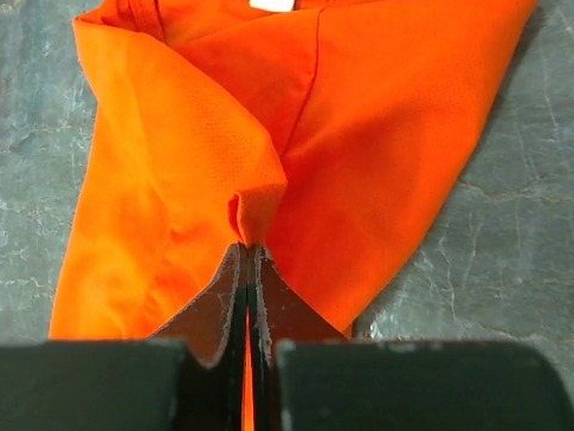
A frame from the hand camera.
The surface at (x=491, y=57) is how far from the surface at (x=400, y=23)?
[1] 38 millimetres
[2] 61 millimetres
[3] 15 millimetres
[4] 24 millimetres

1

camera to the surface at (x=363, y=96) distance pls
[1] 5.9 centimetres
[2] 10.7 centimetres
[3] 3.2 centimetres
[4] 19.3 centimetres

4

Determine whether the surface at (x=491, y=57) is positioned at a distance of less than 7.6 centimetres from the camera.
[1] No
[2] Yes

1

